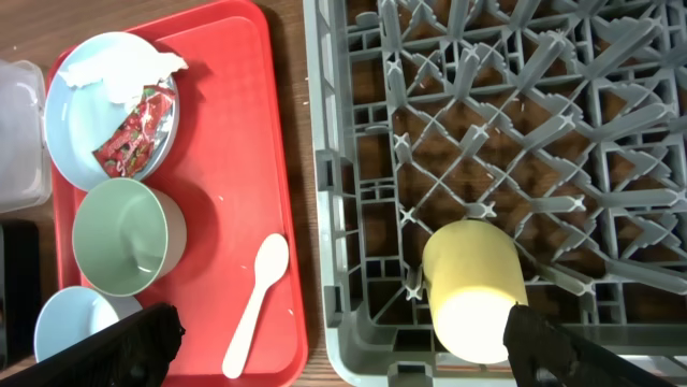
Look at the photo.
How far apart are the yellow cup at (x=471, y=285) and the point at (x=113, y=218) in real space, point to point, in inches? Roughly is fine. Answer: ~15 inches.
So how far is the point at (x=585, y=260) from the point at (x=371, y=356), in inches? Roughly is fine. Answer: ~8 inches.
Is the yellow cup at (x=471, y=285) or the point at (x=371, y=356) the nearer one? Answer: The yellow cup at (x=471, y=285).
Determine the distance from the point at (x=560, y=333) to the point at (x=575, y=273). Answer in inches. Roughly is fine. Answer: ~8 inches.
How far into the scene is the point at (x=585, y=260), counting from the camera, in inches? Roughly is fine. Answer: ~11 inches.
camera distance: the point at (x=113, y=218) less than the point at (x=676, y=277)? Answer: No.
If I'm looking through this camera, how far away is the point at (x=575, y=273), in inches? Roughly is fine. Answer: ~9 inches.
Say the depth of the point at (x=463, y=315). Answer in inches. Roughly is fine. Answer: ~8 inches.
